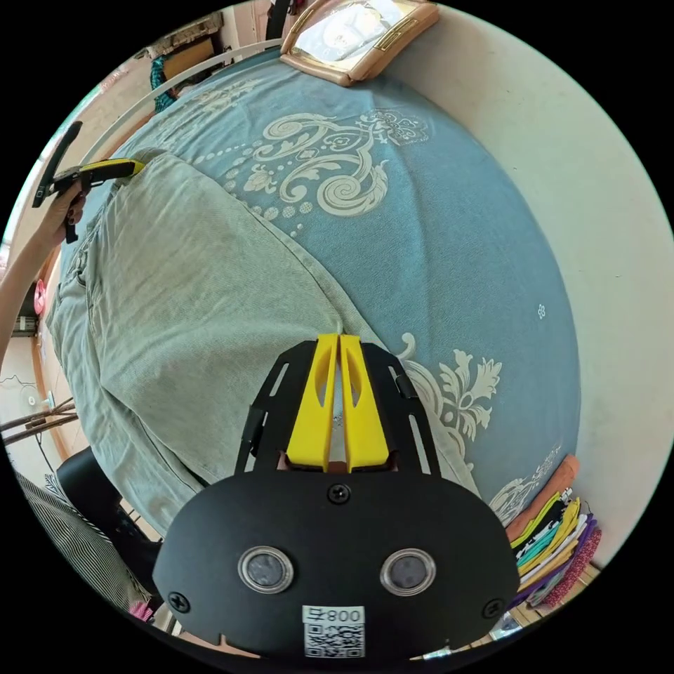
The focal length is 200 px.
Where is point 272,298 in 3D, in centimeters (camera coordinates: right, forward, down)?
(-6.4, 17.8, -4.3)

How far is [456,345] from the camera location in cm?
19.2

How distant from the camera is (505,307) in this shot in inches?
7.59

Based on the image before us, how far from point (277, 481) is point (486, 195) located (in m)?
0.367

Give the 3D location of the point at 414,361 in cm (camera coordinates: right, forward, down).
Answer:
(7.6, 19.0, 1.8)

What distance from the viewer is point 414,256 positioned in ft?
0.604

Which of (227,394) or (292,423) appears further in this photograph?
(227,394)

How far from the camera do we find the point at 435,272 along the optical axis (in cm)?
18.6

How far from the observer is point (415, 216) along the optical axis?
182mm

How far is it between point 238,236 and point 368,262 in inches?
5.47

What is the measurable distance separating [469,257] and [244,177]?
0.935 ft

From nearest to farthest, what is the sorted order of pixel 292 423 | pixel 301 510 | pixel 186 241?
pixel 301 510
pixel 292 423
pixel 186 241

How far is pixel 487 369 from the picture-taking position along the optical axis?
0.642 feet

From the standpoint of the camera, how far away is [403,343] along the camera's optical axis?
188 millimetres

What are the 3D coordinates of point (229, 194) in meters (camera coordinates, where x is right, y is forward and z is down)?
(-0.127, 0.167, -0.171)

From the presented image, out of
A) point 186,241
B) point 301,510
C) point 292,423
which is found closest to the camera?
point 301,510

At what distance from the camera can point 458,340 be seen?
19.2cm

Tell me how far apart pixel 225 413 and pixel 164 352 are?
9.4 centimetres

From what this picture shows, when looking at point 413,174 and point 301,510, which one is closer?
point 301,510

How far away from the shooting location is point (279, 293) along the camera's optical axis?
17.8 centimetres

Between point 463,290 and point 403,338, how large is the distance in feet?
0.305

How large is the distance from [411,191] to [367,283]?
0.438ft
